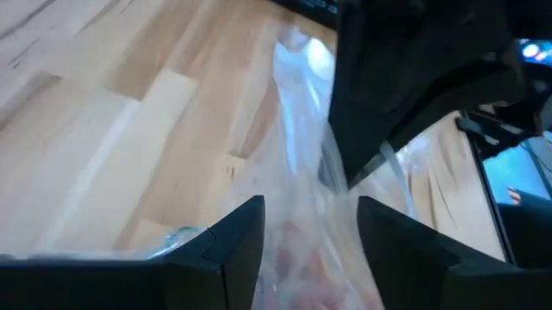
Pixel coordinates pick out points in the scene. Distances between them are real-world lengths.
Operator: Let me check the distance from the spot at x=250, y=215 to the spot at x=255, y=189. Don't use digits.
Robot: seven inches
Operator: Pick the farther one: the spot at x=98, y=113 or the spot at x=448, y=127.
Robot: the spot at x=448, y=127
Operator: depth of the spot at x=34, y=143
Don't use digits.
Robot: eight inches
